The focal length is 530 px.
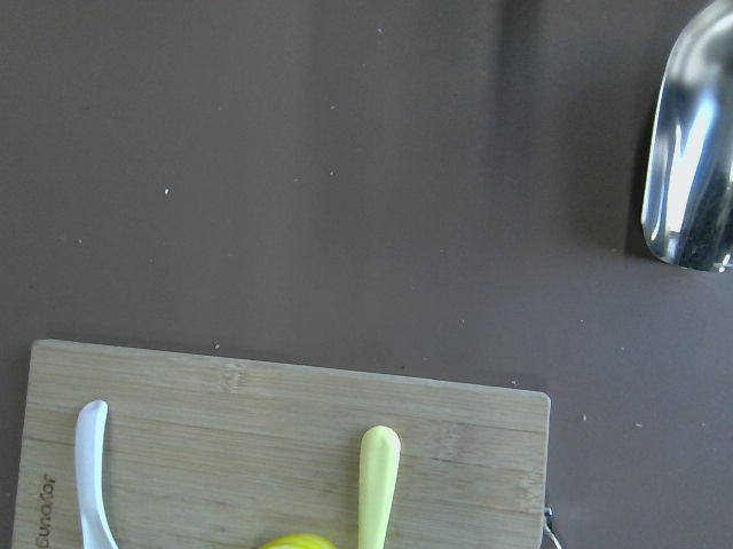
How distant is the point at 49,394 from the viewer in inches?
13.63

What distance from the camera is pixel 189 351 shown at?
13.74 inches

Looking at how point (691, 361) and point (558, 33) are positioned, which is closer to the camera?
point (691, 361)

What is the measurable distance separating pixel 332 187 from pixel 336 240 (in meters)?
0.035

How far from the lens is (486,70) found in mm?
326

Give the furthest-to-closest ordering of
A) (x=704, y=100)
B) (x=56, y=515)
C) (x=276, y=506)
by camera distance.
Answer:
(x=56, y=515) → (x=276, y=506) → (x=704, y=100)

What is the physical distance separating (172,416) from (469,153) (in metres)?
0.246

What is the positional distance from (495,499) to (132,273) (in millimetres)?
271

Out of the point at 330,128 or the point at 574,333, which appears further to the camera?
the point at 330,128

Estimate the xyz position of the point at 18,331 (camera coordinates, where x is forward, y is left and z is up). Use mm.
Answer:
(372, 246, -41)

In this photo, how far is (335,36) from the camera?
1.129 ft

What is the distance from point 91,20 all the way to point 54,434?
288mm

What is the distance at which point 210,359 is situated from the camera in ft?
1.081

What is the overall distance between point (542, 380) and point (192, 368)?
0.212 meters

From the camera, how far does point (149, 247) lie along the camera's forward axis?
1.176 ft

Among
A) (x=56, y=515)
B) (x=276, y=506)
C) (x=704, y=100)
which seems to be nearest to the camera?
(x=704, y=100)

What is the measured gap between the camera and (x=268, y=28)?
1.156ft

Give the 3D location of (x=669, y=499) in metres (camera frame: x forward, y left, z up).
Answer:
(0.296, -0.169, -0.127)

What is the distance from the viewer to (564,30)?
319 mm

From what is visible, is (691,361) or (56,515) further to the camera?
(56,515)

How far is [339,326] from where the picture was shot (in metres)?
0.333

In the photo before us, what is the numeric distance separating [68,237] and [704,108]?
1.322ft

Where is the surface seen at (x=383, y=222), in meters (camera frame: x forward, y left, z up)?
(0.332, -0.010, 0.032)
